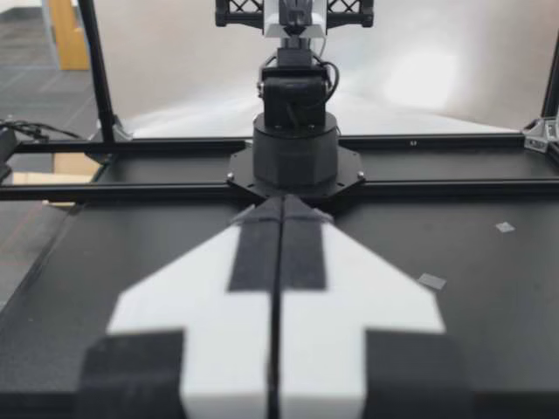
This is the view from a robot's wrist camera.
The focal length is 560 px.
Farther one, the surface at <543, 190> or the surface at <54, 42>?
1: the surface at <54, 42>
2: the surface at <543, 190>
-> 1
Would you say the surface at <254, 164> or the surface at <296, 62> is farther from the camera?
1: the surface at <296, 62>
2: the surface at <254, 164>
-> 2
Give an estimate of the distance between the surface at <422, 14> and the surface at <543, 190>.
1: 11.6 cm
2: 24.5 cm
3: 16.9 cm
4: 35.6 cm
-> 4
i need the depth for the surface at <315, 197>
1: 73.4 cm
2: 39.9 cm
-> 1
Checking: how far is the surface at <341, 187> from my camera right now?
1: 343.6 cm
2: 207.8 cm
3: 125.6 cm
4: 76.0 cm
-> 4
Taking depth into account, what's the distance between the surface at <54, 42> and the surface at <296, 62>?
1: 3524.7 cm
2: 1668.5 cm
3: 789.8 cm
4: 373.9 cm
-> 4
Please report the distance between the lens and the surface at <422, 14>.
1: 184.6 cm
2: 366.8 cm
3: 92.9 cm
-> 3
